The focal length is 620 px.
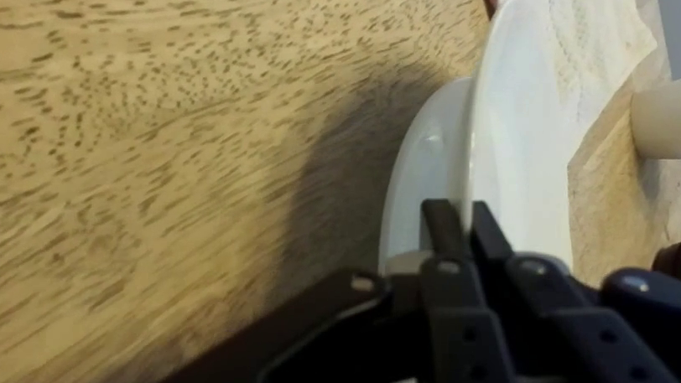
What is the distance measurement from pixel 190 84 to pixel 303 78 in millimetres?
43

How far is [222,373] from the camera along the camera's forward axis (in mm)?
97

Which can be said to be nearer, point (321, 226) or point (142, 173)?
point (142, 173)

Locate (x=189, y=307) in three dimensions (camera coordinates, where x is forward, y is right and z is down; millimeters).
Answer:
(159, -38, 30)

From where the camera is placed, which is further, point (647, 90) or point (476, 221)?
point (647, 90)

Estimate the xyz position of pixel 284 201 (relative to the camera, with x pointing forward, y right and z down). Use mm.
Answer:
(186, -17, 3)

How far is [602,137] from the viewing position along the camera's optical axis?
1.400ft

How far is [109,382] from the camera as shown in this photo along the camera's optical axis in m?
0.14

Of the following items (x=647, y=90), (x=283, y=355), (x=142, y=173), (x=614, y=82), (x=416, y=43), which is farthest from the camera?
(x=647, y=90)

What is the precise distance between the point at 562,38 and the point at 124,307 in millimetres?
312

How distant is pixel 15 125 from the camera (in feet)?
0.43

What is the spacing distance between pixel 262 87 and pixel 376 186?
5.9cm

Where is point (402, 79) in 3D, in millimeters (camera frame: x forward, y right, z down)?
(237, 24, -44)

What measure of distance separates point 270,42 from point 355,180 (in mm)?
55

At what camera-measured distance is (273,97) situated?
18.6cm

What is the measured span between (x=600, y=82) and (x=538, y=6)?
3.99 inches

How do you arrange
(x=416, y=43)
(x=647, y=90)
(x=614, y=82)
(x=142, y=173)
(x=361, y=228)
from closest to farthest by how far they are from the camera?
1. (x=142, y=173)
2. (x=361, y=228)
3. (x=416, y=43)
4. (x=614, y=82)
5. (x=647, y=90)

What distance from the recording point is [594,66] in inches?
16.01

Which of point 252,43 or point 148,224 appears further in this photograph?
point 252,43

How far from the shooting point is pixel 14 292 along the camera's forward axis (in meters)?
0.13

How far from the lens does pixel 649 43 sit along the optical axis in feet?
1.71

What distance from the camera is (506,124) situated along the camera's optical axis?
0.23 meters

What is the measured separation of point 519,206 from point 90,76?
6.55 inches
